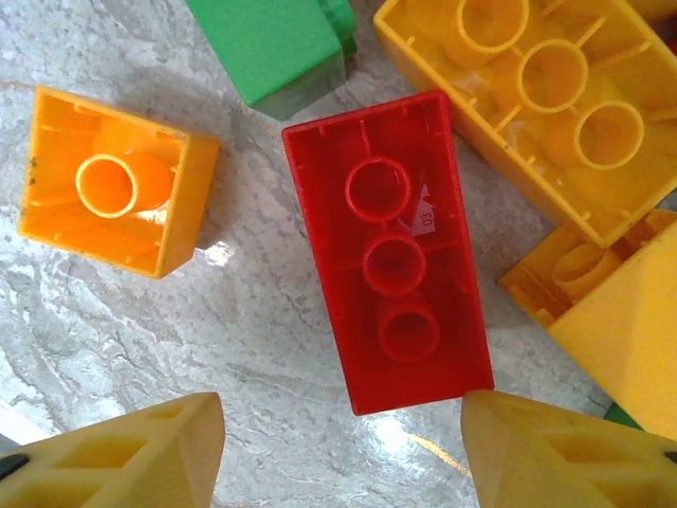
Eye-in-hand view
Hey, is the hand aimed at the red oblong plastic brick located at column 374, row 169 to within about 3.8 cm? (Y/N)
N

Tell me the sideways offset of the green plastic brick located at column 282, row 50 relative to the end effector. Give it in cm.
Centering the tool tip on the green plastic brick located at column 282, row 50 calls for a sideways translation of 1.1 cm left.

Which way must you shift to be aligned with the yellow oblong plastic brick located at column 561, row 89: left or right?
Aligning the TCP with the yellow oblong plastic brick located at column 561, row 89 requires a shift to the right.

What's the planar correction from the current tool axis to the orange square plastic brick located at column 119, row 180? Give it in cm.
To line the gripper up with the orange square plastic brick located at column 119, row 180 in its own frame, it should move 5.2 cm left and 4.7 cm up.

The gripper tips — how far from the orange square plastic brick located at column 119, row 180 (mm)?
The distance from the fingertips to the orange square plastic brick located at column 119, row 180 is 74 mm.

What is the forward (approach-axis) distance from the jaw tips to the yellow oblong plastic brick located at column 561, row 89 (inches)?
Counting only the direction the gripper points, the yellow oblong plastic brick located at column 561, row 89 is ahead of the jaw tips by 0.7 in.

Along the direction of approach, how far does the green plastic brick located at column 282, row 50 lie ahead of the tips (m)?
In the gripper's forward direction, the gap from the tips to the green plastic brick located at column 282, row 50 measures 0.009 m.

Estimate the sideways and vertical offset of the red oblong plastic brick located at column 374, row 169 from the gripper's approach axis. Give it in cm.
To line the gripper up with the red oblong plastic brick located at column 374, row 169 in its own frame, it should move 0.6 cm right and 5.3 cm up.

